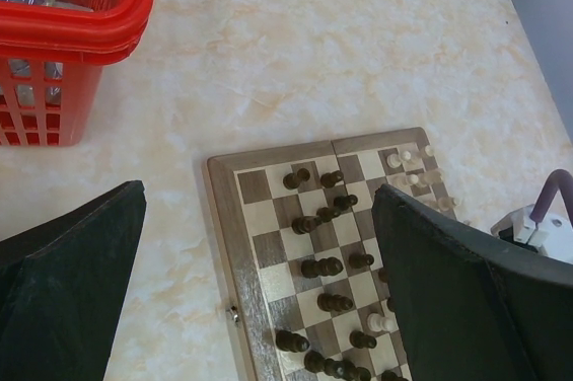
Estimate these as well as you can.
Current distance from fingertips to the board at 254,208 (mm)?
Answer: About 239 millimeters straight-line.
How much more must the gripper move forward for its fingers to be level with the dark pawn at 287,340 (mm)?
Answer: Still 7 millimeters.
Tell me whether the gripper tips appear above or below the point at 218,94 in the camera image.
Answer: The gripper tips appear below the point at 218,94 in the camera image.
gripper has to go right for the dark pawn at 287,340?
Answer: yes
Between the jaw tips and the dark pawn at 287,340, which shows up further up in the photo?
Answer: In the photo, the jaw tips appear further up.
